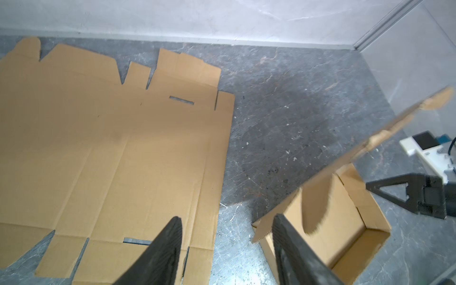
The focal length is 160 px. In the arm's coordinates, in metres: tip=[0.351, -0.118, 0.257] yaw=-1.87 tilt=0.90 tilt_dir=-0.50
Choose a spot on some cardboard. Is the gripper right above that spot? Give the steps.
Cardboard: at (113, 154)
Spot straight below the gripper: (195, 214)
Error right in the picture ≈ -0.163 m
Error up in the picture ≈ 0.100 m
Picture right, in the arm's axes = (cos(yaw), sin(yaw)) = (cos(-1.87), sin(-1.87)) = (-0.295, -0.956)
Picture up, in the arm's axes = (-sin(yaw), cos(yaw)) = (0.956, -0.295)
Move = error right · picture right + error up · picture up = -0.163 · (-0.295, -0.956) + 0.100 · (0.956, -0.295) = (0.144, 0.126) m
Goal = tip + move = (0.351, -0.118) + (0.144, 0.126) = (0.495, 0.008) m
Distance to move = √(0.144² + 0.126²) = 0.191 m
Lined up (within 0.02 m)? 0.191 ≥ 0.02, so no
